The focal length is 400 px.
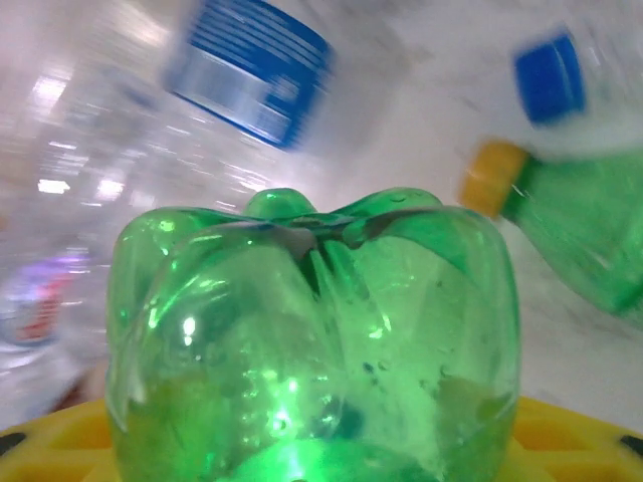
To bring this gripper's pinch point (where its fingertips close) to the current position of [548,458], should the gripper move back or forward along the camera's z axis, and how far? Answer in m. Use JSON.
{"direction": "back", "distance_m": 0.035}

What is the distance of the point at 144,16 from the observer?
0.657ft

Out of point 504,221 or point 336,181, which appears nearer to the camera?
point 504,221

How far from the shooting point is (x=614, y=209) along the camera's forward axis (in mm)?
120

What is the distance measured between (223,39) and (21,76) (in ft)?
0.43

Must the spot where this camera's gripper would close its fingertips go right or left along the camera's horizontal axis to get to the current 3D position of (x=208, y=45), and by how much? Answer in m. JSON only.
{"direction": "left", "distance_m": 0.043}

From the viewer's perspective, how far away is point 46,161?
210mm

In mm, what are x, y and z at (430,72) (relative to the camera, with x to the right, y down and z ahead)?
(51, -80, 183)

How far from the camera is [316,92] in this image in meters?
0.17

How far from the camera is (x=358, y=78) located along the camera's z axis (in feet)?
0.64

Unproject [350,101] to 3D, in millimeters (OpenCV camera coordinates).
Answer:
(14, -71, 195)

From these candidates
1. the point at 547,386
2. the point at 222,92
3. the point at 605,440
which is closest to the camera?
the point at 605,440

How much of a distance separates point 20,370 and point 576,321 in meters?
0.30

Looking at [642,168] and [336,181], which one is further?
[336,181]

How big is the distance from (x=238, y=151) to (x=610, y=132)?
0.17m

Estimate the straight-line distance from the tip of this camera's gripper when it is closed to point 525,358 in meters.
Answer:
0.12

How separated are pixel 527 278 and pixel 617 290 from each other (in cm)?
5.0

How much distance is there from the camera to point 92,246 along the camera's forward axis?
0.680 ft

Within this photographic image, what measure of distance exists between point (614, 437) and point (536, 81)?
0.13 m

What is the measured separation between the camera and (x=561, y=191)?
135 millimetres

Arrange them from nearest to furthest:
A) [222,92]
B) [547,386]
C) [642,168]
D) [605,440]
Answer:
[605,440], [642,168], [222,92], [547,386]

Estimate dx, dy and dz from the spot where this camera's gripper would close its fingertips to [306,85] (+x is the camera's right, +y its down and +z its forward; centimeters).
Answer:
(-0.6, -9.9, 6.5)

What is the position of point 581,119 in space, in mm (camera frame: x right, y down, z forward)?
(109, -52, 164)

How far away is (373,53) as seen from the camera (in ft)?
0.63

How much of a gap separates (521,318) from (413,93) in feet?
0.37

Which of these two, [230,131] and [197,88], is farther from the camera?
[230,131]

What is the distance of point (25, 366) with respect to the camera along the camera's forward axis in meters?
0.24
